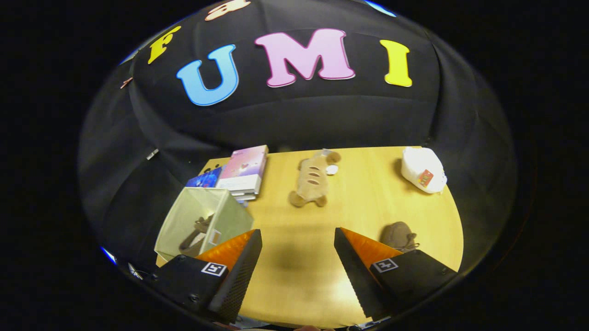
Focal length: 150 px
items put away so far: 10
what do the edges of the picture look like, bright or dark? dark, nearly black
What's the depth of the small red label at (426, 178) in this frame? Tell me briefly. It's about 0.311 m away.
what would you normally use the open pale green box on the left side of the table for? it's normally used for holding or storing things.
depth check: the pale wooden worktop at (294, 230) beyond the surface at (262, 168)? Return a boolean. false
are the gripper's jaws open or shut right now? they're open
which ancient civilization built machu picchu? the inca
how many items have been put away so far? 10 items have been put away so far.
From where the camera sits, does the surface at (366, 111) lie nearer than the surface at (204, 233)? Return a boolean. false
